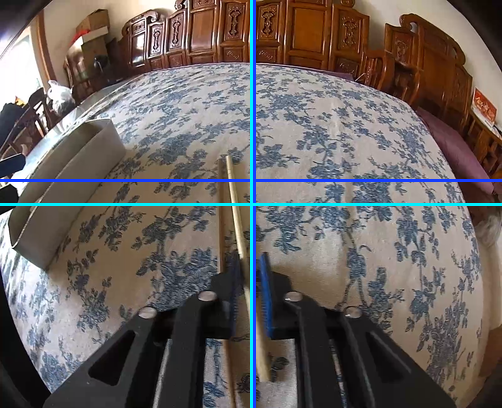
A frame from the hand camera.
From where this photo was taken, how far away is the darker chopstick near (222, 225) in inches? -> About 5.9 inches
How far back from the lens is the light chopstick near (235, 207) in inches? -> About 6.2 inches
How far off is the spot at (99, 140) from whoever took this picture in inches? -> About 6.5 inches
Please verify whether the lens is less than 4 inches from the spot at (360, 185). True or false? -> False
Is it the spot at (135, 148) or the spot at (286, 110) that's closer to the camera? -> The spot at (135, 148)
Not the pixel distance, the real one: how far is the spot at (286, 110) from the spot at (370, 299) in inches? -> About 10.5 inches
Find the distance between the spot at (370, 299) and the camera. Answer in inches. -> About 4.3 inches
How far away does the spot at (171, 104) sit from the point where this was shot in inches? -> About 11.7 inches
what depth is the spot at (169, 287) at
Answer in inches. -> About 4.8 inches
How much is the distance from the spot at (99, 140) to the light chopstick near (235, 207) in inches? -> About 7.3 inches
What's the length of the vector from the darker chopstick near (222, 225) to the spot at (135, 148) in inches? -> About 7.3 inches
